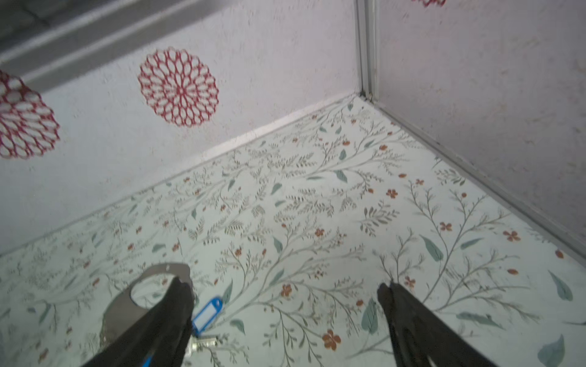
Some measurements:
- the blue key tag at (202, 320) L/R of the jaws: Left
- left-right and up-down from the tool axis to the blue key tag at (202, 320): Left 0.121 m, down 0.205 m
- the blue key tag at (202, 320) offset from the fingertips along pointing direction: 0.111 m
